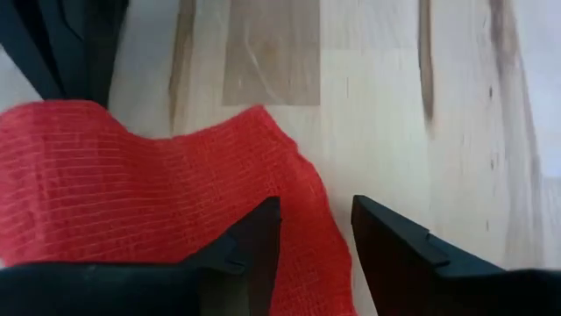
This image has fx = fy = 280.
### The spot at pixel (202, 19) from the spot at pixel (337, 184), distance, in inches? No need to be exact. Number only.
4

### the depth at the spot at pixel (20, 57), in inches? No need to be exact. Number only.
4

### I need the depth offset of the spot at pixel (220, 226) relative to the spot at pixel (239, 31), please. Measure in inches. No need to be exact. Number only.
-1

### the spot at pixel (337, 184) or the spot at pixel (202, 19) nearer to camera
spot at pixel (337, 184)

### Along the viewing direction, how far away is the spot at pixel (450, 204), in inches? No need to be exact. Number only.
4

